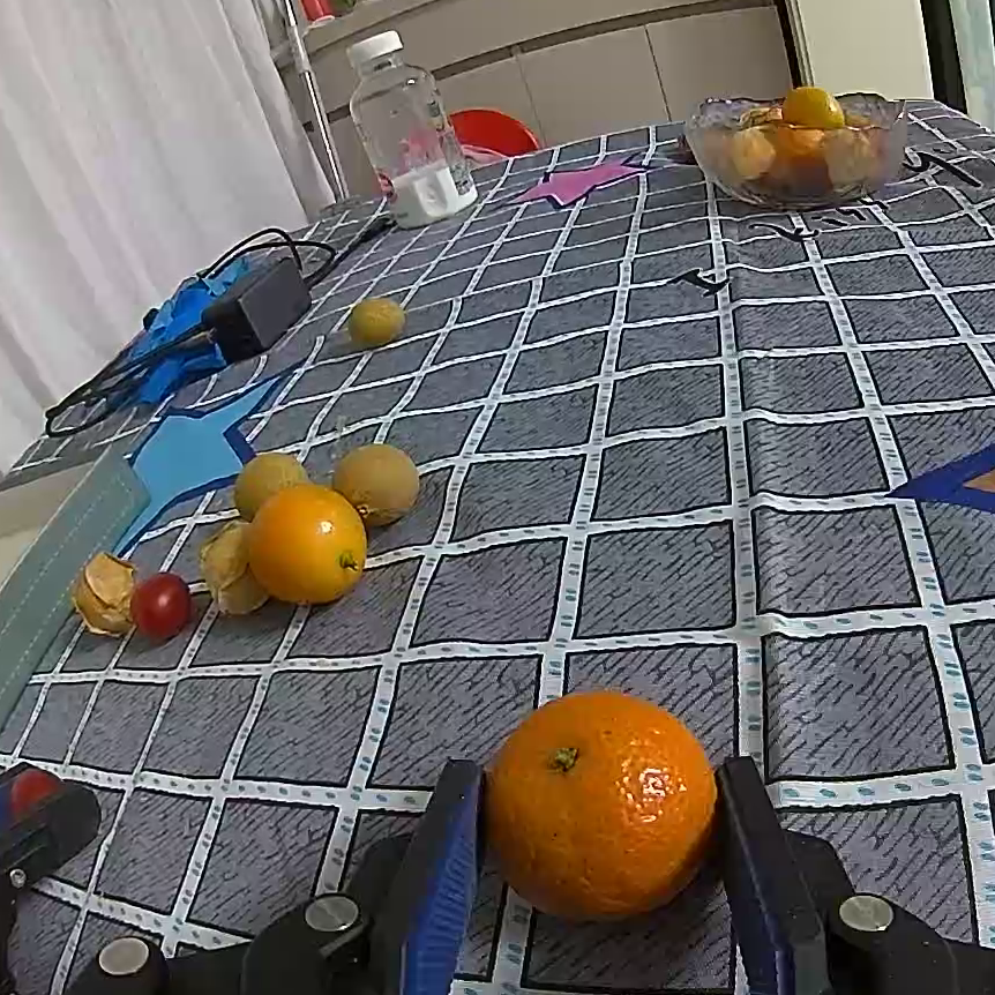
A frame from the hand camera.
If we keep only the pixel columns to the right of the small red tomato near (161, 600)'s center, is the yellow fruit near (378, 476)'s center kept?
Yes.

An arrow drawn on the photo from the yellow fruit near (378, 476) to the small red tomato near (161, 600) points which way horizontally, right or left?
Left.

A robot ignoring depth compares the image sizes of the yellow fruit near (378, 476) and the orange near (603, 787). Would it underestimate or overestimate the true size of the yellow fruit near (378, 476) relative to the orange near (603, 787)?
Underestimate.

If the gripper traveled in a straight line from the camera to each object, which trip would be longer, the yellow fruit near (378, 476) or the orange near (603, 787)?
The yellow fruit.

